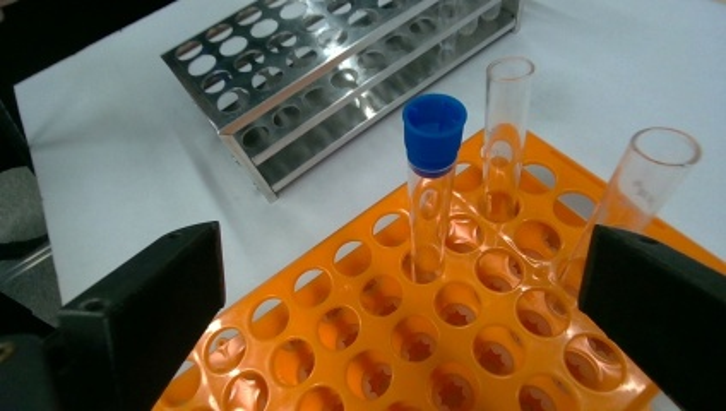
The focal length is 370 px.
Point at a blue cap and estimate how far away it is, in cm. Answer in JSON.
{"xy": [434, 113], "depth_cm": 9.6}
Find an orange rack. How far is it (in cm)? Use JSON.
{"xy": [346, 338], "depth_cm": 15.7}
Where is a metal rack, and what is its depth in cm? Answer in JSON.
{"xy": [303, 67], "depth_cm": 21.3}
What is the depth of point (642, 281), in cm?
7.2
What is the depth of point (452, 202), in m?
0.174
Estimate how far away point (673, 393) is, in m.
0.067
